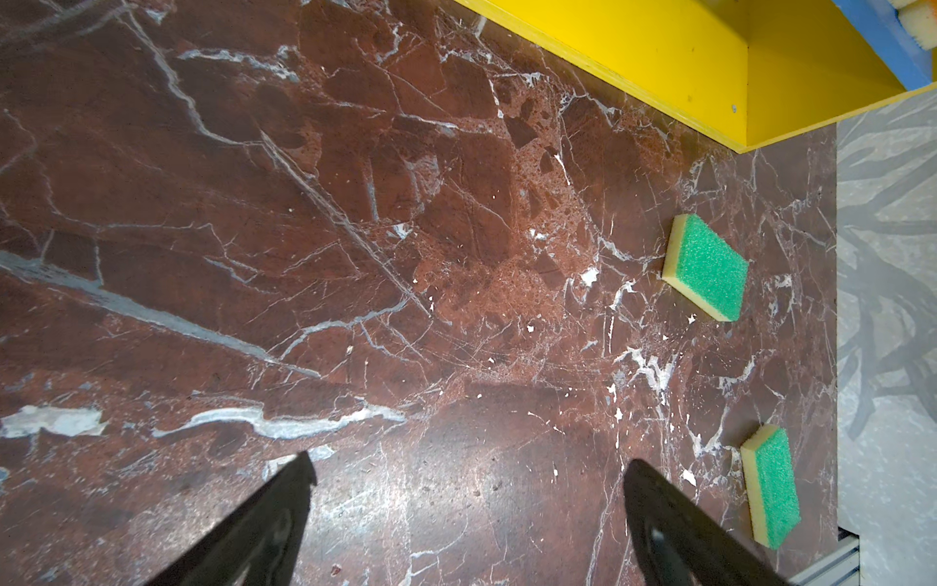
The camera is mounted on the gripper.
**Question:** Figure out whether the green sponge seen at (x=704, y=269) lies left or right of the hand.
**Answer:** right

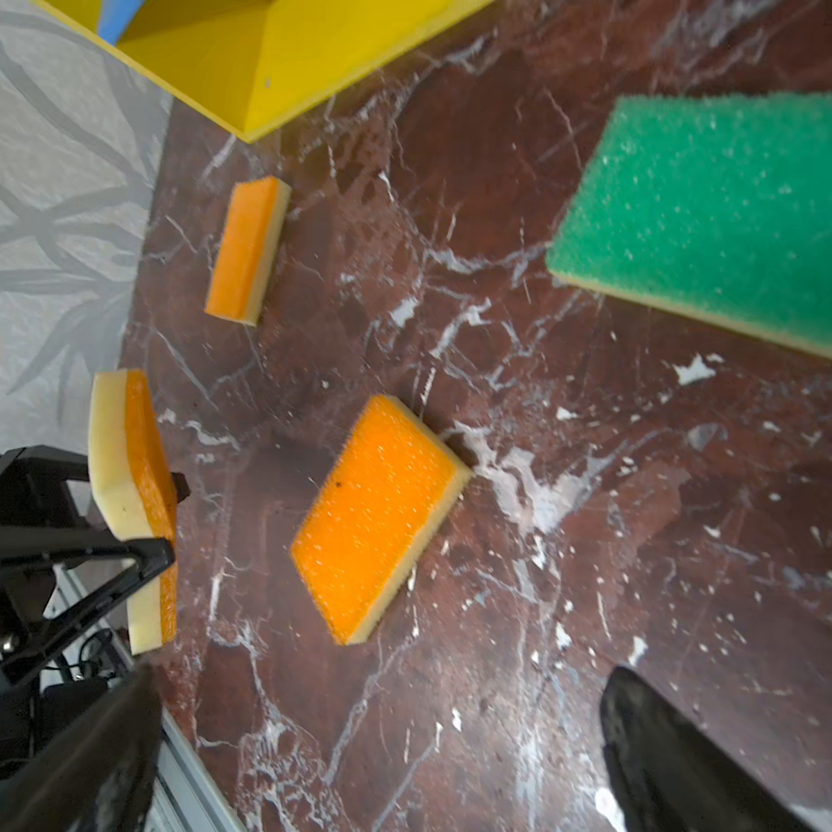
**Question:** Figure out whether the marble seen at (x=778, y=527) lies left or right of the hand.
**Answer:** right

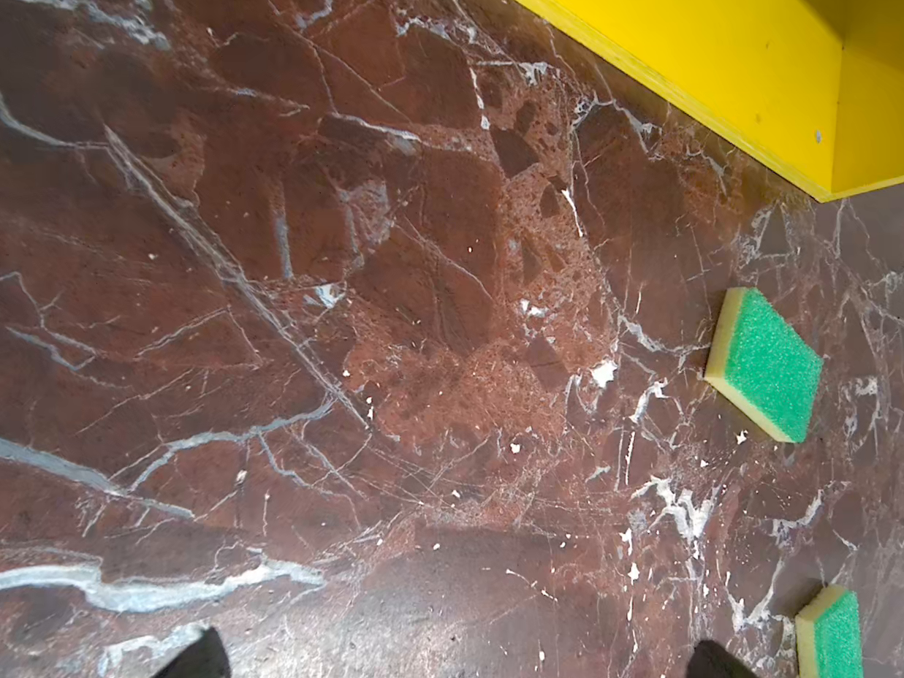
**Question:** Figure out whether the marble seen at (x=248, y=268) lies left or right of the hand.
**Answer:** left

